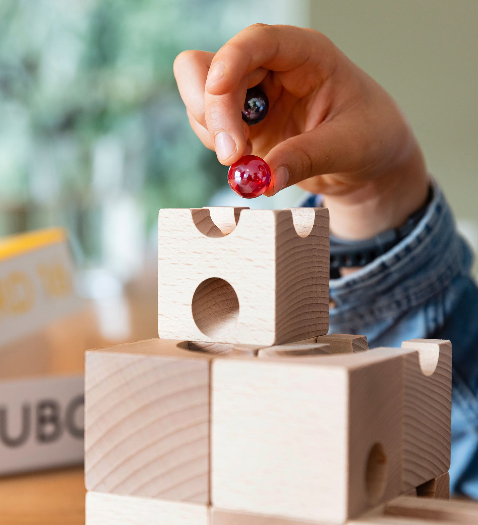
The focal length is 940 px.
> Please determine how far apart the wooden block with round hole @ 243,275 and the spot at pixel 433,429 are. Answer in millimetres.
around 90 mm
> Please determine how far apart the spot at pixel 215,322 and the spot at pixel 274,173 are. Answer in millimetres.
around 67 mm
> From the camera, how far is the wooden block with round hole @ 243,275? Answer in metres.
around 0.335 m
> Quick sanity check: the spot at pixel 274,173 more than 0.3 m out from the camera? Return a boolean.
true
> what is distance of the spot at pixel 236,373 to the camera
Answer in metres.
around 0.311 m
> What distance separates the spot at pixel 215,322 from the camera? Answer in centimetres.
around 35.6 cm
